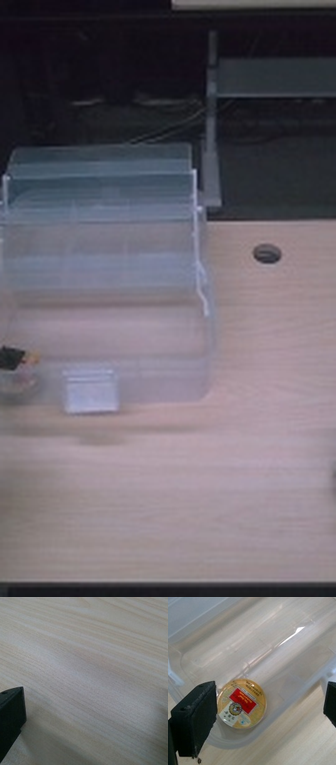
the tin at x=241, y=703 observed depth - 211 mm
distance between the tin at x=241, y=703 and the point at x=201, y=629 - 162 mm
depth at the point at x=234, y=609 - 290 mm
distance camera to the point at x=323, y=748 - 215 mm
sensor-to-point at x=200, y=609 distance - 293 mm
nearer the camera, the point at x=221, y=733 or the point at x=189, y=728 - The point at x=189, y=728
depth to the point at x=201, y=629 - 279 mm
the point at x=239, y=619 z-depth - 283 mm
